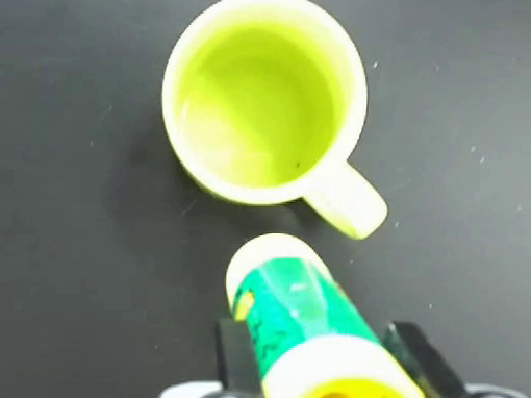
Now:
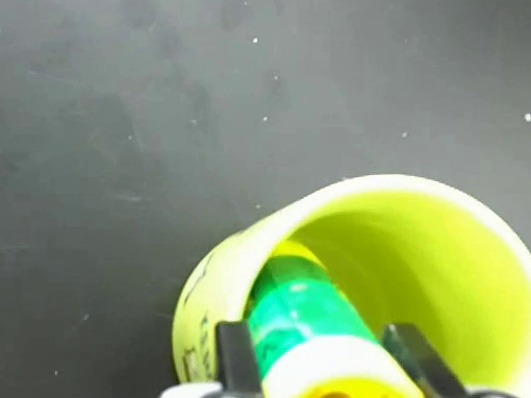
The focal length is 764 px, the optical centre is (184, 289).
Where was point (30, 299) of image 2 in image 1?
[75, 95]
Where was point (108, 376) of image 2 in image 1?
[124, 146]
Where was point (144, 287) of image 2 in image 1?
[148, 88]
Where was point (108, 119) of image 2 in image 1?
out of view
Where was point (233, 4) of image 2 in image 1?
out of view
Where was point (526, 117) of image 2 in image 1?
out of view
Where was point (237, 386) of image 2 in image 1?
on the gripper
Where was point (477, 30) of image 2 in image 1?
out of view
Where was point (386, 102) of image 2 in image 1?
out of view
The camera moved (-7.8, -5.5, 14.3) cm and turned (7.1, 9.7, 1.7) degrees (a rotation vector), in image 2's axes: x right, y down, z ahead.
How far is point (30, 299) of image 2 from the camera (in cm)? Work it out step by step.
Match in image 1: (75, 95)
Lens distortion: small
With the camera's turn undone = (75, 95) rotated by (-7.1, -9.7, -1.7) degrees = (-62, 193)
Shift in y = 193 - 299 = -106 px
Pixels from centre = 193 - 289 = -96 px
Depth = (focal length * move down - pixels from centre * move ahead) / shift = (764 * (-5.5) - (-96) * 14.3) / (-106) = (-4202 - (-1372.8)) / (-106) = -2829.2 / (-106) = 26.7 cm
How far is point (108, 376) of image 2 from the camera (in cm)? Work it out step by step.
Match in image 1: (124, 146)
Lens distortion: small
With the camera's turn undone = (124, 146) rotated by (-7.1, -9.7, -1.7) degrees = (-10, 244)
Shift in y = 244 - 376 = -132 px
Pixels from centre = 244 - 289 = -45 px
Depth = (focal length * move down - pixels from centre * move ahead) / shift = (764 * (-5.5) - (-45) * 14.3) / (-132) = (-4202 - (-643.5)) / (-132) = -3558.5 / (-132) = 27.0 cm
